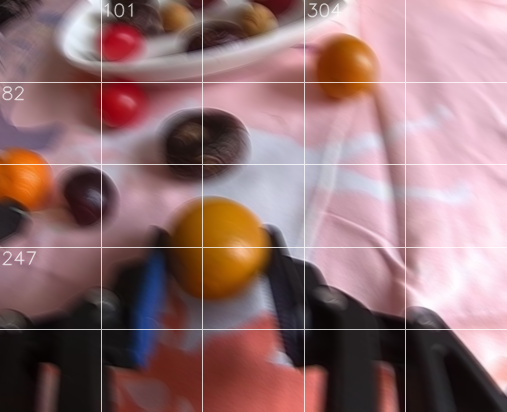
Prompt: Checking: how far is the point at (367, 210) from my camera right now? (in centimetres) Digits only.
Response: 13.6

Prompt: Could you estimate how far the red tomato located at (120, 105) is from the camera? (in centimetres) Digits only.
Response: 16.9

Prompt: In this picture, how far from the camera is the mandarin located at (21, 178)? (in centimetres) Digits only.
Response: 14.6

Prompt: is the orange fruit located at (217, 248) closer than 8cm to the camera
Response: no

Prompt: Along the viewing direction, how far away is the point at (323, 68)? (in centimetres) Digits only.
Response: 15.9

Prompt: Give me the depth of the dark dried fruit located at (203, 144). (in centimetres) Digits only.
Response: 14.3

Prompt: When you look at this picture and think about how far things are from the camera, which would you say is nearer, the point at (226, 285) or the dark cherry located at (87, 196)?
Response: point at (226, 285)

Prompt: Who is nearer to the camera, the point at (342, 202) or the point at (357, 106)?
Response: point at (342, 202)

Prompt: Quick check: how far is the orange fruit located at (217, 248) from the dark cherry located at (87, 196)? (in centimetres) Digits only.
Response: 7.6

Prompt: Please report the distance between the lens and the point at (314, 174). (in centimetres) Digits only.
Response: 15.0

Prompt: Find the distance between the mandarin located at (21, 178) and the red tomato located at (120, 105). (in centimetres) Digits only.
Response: 7.3

